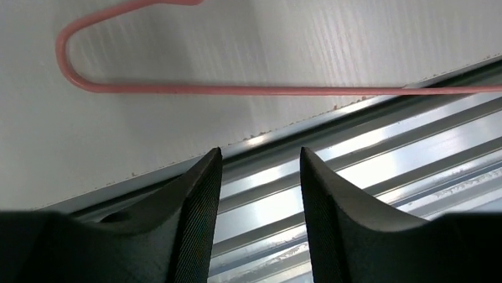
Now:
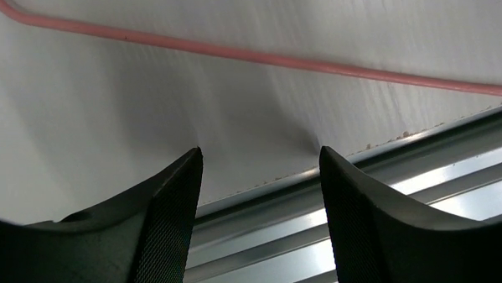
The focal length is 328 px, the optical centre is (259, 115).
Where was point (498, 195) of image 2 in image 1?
[417, 152]
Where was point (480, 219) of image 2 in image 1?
[404, 172]
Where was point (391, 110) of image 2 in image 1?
[338, 84]
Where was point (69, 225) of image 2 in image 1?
on the gripper
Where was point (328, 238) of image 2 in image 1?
[288, 191]
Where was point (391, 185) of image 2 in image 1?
[338, 145]
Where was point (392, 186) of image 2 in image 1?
[339, 146]
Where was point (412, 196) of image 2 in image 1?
[354, 154]
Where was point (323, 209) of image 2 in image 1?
[284, 166]
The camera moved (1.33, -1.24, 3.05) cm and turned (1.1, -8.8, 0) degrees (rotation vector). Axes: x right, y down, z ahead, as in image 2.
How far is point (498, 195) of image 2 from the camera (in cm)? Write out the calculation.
Same point in image 1: (417, 152)
Lens distortion: too large to triangulate
Depth ≈ 16.1 cm
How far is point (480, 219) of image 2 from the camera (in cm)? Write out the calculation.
Same point in image 1: (404, 172)
Lens distortion: too large to triangulate
Depth ≈ 16.5 cm
